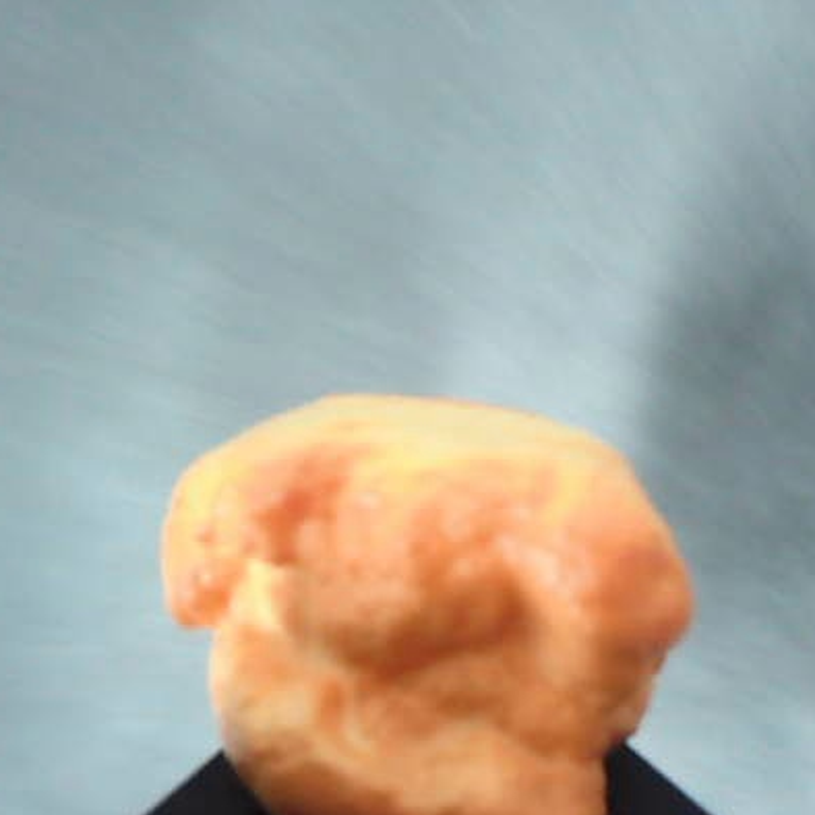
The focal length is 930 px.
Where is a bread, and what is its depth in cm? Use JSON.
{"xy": [441, 590], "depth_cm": 7.8}
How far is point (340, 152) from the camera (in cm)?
24.3
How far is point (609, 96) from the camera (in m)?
0.224
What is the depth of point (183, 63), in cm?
25.2
